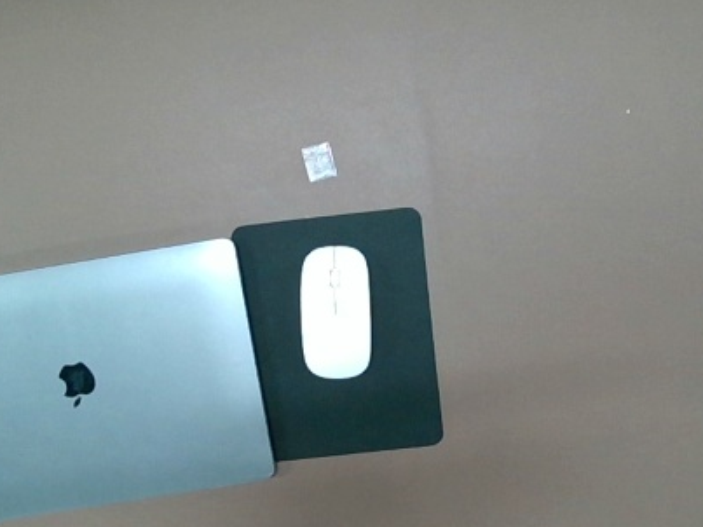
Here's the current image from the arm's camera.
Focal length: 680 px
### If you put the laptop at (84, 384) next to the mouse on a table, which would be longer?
The laptop.

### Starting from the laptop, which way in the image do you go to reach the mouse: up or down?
Up.

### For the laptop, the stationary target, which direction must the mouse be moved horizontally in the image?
Left.

